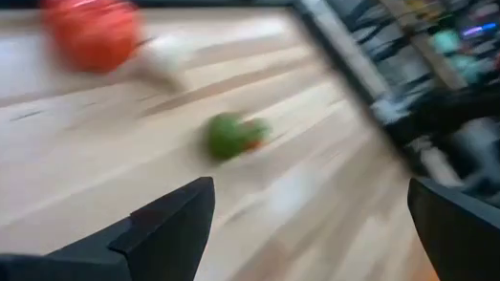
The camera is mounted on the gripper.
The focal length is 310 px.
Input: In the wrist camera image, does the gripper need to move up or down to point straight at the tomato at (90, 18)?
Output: up
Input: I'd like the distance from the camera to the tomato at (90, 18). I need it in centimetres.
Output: 26.8 centimetres
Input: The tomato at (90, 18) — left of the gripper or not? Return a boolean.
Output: true
